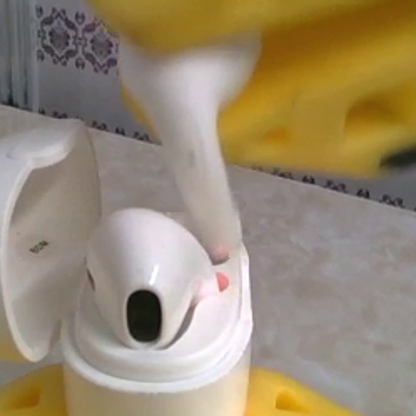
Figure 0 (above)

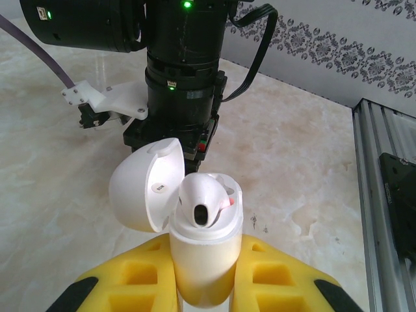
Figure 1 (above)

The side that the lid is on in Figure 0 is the left.
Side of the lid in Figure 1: left.
